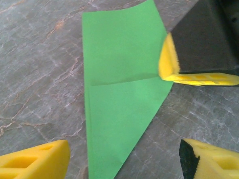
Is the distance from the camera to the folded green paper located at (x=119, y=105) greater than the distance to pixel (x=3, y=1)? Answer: No
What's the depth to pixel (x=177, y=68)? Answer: About 11.0 centimetres
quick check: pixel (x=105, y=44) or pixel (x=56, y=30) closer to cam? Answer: Pixel (x=105, y=44)
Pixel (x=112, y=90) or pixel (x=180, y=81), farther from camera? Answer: Pixel (x=112, y=90)
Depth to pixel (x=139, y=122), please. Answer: About 14.9 centimetres
